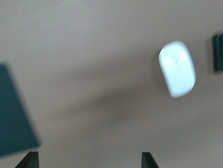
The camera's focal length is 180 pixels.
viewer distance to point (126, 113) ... 40 centimetres
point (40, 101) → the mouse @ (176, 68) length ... 30 centimetres
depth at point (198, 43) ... 38 centimetres
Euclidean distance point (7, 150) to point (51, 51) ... 25 centimetres
